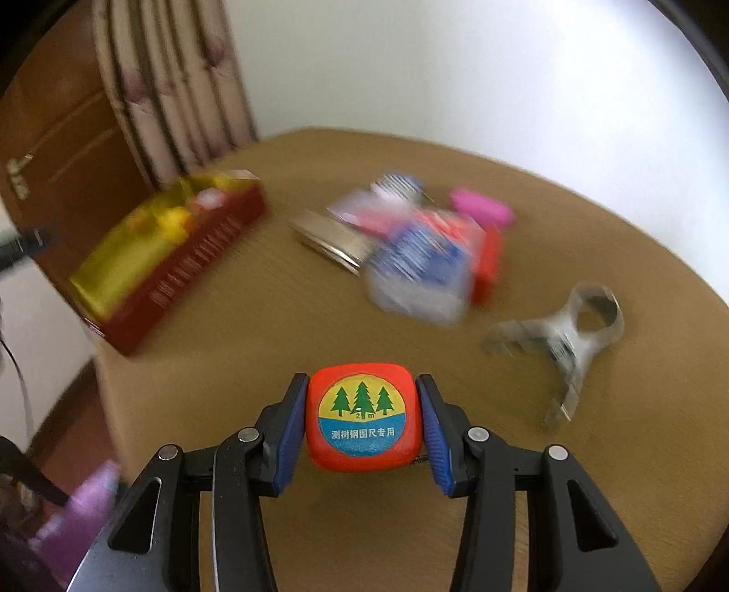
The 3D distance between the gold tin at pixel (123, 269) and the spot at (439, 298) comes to 394 millimeters.
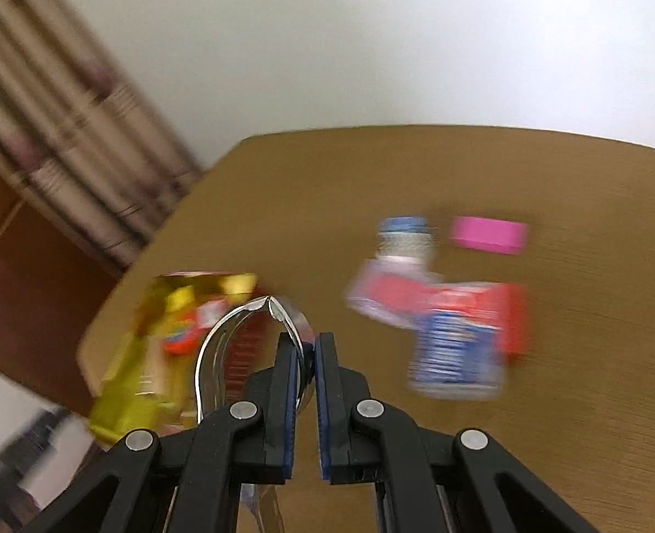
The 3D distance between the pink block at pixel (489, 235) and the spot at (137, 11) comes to 837 millimeters.
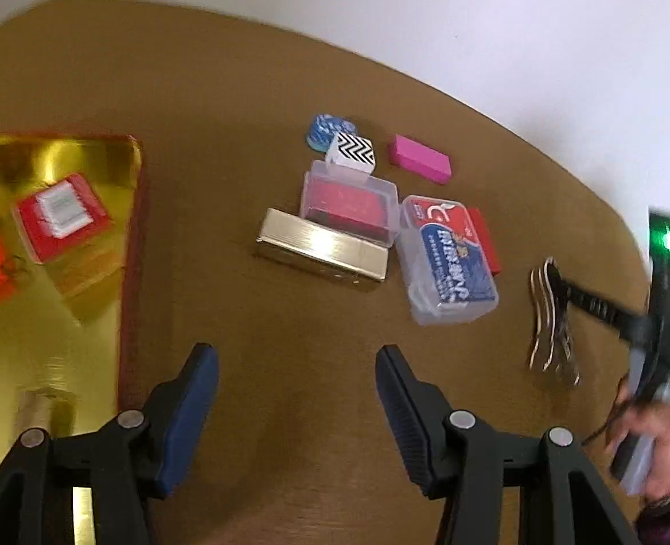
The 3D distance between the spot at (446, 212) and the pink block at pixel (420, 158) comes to 95 millimeters.
